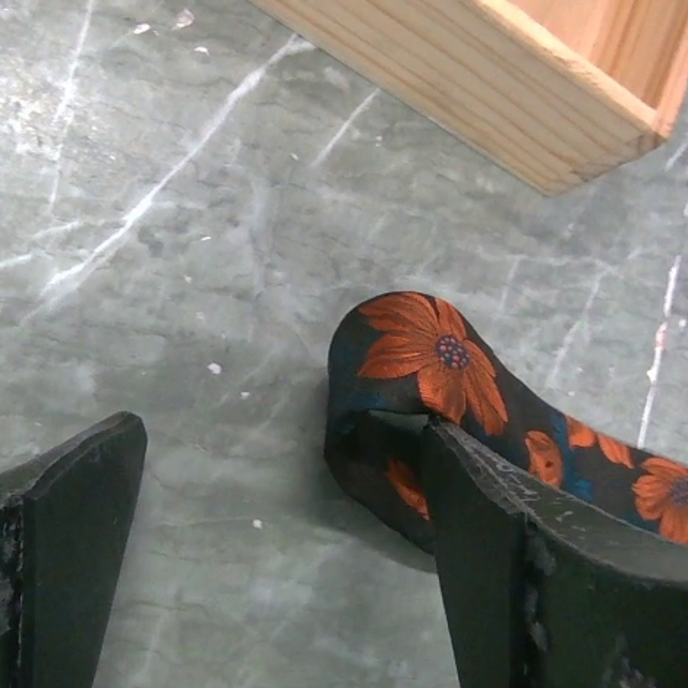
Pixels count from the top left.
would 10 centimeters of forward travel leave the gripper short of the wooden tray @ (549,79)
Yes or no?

No

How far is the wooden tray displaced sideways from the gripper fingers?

Right by 7.1 centimeters

